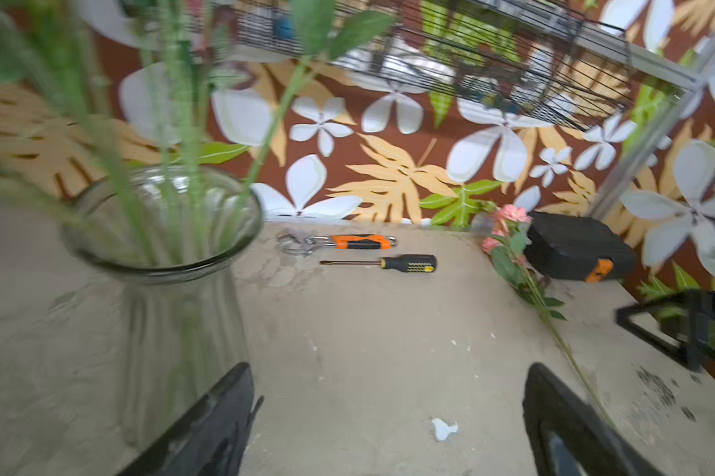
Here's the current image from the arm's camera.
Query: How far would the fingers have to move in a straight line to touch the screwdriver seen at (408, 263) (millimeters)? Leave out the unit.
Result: 415
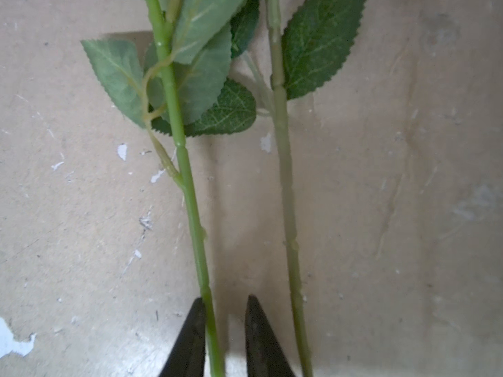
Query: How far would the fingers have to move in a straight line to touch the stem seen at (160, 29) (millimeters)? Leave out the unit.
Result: 108
